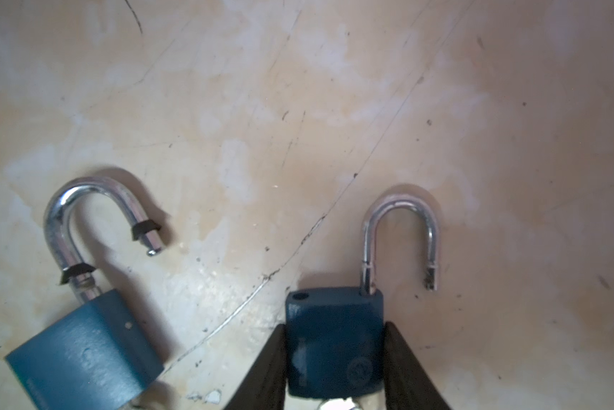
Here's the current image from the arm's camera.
Question: If we want the gripper closer to the padlock seen at (88, 364), do we nudge it right or left?
(A) right
(B) left
Answer: B

Question: quick one: gripper goes right, does it move away from the silver shackle seen at (76, 275)?
(A) No
(B) Yes
Answer: B

Question: In which vertical direction within the image would the gripper move toward the silver shackle seen at (76, 275)?
(A) down
(B) up
Answer: B

